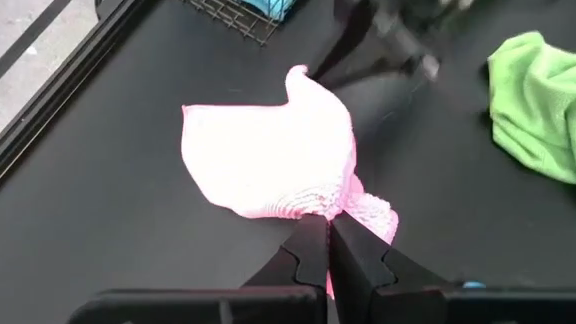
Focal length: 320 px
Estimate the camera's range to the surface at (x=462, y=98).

37.7 cm.

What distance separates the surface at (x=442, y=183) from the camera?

Approximately 35.5 cm.

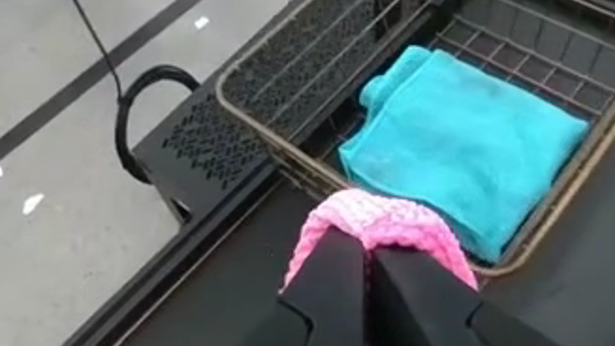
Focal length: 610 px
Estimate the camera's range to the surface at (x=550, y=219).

33.1 cm.

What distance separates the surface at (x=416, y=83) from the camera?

Approximately 47.7 cm.

